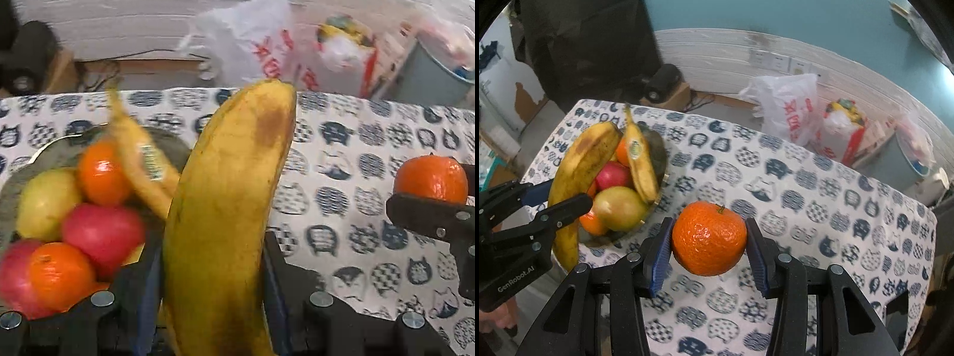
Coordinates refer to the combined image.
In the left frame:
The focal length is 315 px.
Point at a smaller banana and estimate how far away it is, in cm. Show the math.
Position in the image: (139, 161)
Edge pixels: (120, 167), (154, 141)
Span in the image = √((154 − 120)² + (167 − 141)²) = 43 px
Physical span ≈ 3.3 cm
Distance from the camera = focal length × physical span ÷ span in the image = 315 × 3.3 ÷ 43 = 24.2 cm
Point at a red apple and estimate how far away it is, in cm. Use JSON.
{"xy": [103, 238], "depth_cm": 21.8}
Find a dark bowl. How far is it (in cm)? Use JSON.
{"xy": [6, 192], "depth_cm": 26.5}
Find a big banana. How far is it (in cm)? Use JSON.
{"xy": [232, 238], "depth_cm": 9.8}
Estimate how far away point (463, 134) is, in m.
0.362
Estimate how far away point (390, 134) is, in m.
0.362
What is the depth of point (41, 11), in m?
0.754
